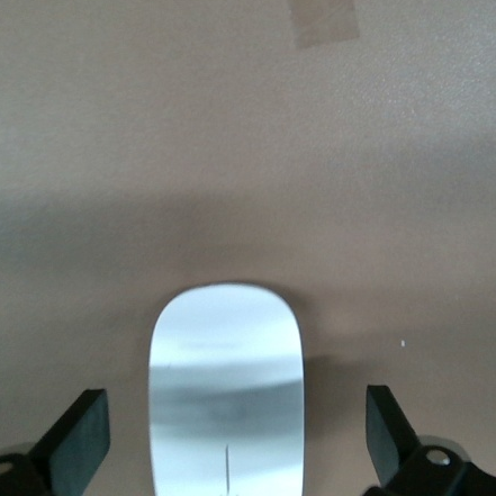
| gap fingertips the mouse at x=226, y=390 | 0.6cm |
